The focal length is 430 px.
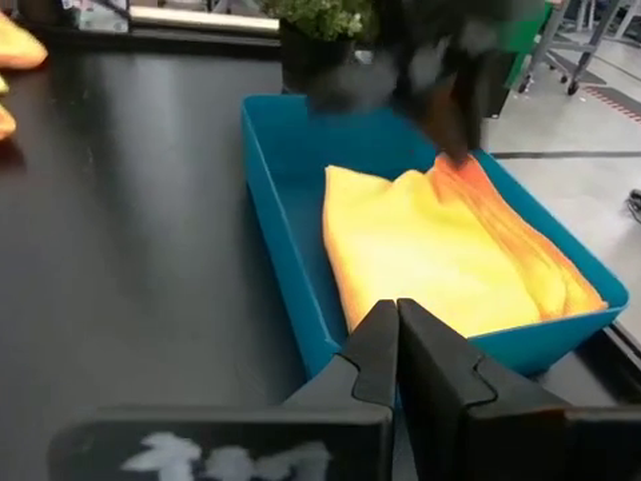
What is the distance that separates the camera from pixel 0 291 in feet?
0.83

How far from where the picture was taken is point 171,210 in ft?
1.08

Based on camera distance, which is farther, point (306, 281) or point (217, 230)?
point (217, 230)

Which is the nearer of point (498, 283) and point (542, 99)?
point (498, 283)

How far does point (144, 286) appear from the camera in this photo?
272mm

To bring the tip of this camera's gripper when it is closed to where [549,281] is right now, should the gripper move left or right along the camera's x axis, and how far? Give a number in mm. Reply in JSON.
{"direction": "right", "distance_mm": 125}

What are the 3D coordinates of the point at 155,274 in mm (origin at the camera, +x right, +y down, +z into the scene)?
(-103, 22, 281)

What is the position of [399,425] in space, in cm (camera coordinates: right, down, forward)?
(4.2, 9.8, 22.6)

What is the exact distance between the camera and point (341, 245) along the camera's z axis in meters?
0.28

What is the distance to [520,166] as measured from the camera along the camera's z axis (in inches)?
92.65

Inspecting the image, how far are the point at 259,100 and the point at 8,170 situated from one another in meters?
0.19

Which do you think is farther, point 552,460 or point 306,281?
point 306,281

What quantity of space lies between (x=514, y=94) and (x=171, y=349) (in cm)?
361.8

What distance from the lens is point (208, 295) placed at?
0.898 ft

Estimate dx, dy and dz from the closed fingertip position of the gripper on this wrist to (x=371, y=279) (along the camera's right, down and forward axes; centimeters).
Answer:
(1.3, 0.5, 15.3)

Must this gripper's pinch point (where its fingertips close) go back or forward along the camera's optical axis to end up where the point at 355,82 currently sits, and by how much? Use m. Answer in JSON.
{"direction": "forward", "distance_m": 0.121}

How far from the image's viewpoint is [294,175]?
1.276 ft

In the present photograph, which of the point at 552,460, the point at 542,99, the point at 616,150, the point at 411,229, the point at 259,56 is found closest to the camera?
the point at 552,460

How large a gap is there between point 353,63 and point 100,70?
372 millimetres

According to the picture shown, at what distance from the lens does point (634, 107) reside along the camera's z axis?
137.62 inches

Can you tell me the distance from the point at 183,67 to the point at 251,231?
1.000 feet

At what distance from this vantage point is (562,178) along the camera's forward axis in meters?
2.34

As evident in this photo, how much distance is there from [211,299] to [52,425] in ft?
0.33

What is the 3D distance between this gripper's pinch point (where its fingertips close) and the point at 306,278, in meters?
0.11

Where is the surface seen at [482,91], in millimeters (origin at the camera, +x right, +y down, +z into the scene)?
(111, -102, 289)

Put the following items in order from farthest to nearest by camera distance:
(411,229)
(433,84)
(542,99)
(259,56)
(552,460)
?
(542,99)
(259,56)
(411,229)
(433,84)
(552,460)

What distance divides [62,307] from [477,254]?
26.1 cm
